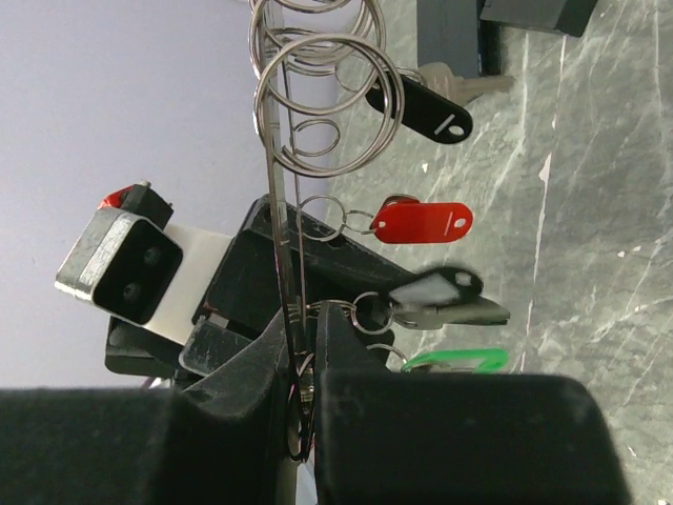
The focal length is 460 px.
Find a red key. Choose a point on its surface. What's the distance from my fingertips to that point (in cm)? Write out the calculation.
Where the fingertips would meet: pixel (315, 308), depth ≈ 14.9 cm
Red key: pixel (409, 221), depth ≈ 21.0 cm
Ahead = object depth - fingertip depth = 21.0 - 14.9 = 6.1 cm
Right of the fingertips ≈ 4.1 cm
Down from the fingertips ≈ -3.2 cm
Straight-line distance = √(ahead² + right² + down²) = √(6.1² + 4.1² + (-3.2)²) = 8.0 cm
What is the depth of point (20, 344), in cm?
68.7
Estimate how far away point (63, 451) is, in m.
0.031
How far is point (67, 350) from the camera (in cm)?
71.1
